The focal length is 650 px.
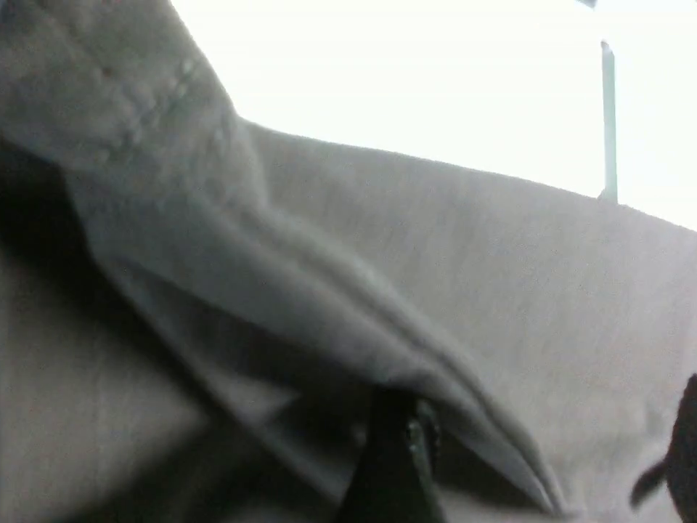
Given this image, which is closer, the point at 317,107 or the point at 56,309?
the point at 56,309

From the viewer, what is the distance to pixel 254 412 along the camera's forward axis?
0.410 ft

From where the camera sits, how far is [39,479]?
0.101 metres

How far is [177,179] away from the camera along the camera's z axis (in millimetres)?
112

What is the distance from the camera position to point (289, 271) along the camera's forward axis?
12.4 cm

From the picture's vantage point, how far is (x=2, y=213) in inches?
3.91

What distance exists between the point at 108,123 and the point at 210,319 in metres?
0.039

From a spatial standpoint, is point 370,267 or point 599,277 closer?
point 370,267

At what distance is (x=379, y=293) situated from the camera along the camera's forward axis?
0.455 ft

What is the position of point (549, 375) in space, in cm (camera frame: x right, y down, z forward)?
(5.7, 3.3, 19.2)

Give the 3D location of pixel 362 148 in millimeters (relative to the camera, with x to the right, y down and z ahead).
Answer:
(3, -26, 151)

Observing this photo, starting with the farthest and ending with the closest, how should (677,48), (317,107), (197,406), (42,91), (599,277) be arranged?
(677,48), (599,277), (317,107), (197,406), (42,91)

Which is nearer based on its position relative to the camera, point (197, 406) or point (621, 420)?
point (197, 406)

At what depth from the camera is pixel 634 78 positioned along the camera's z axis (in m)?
0.236

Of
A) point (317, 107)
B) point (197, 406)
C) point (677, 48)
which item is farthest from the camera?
point (677, 48)

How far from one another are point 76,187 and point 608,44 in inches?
7.40

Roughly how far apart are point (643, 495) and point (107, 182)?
198mm

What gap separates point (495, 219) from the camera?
0.592 feet

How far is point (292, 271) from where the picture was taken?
125 millimetres

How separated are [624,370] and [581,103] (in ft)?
0.285

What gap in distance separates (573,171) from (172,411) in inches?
5.82

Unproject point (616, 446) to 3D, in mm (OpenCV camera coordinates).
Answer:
(83, 58, 210)
